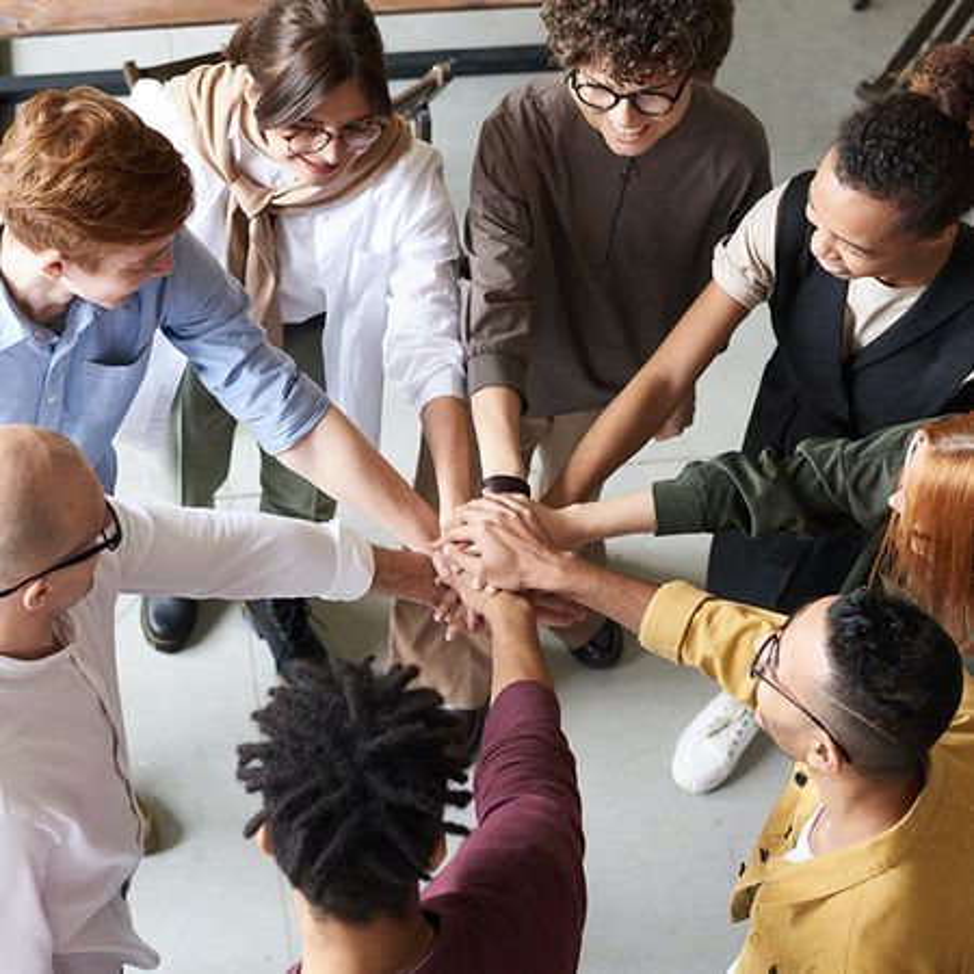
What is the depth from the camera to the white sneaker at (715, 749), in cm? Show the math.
Opposite edges: (740, 702), (683, 790)
Actual span parallel to the image plane ≈ 21.4 cm
Apparent span = √((740 − 683)² + (790 − 702)²) = 105 px
Focal length ≈ 1320 px
Distance = focal length × actual span / apparent span = 1320 × 21.4 / 105 = 269.0 cm
